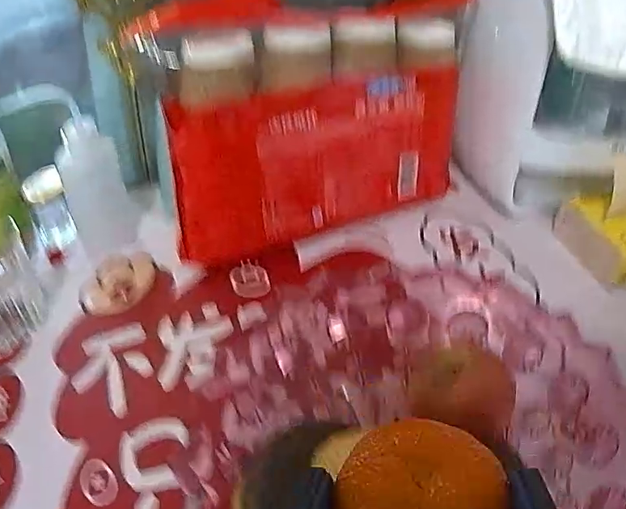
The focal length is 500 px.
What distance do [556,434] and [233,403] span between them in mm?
209

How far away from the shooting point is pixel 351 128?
0.422 m

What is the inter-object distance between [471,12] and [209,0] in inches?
10.60

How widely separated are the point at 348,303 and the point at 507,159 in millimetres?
249

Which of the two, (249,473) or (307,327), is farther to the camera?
(307,327)

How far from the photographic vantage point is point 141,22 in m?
0.343

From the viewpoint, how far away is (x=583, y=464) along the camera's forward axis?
25.1 cm

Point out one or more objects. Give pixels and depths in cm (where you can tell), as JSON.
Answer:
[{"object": "red carton", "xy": [311, 172], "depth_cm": 42.7}, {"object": "white appliance", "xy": [578, 91], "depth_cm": 41.2}, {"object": "reddish apple-like fruit", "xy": [464, 388], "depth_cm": 27.0}, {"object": "pink glass bowl", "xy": [587, 447]}]

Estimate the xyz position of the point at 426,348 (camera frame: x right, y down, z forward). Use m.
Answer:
(0.080, 0.066, 0.340)

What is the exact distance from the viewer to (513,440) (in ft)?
0.970

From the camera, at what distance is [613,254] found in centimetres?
40.8

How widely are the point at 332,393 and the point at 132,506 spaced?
156 millimetres

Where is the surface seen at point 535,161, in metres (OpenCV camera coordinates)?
(0.211, -0.098, 0.447)

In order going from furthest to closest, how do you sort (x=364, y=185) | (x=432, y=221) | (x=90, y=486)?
(x=432, y=221)
(x=364, y=185)
(x=90, y=486)

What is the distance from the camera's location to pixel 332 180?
0.443 m

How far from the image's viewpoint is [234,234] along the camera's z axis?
42.6 centimetres

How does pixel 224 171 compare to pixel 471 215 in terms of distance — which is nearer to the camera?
pixel 224 171

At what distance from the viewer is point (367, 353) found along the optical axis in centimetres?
33.7
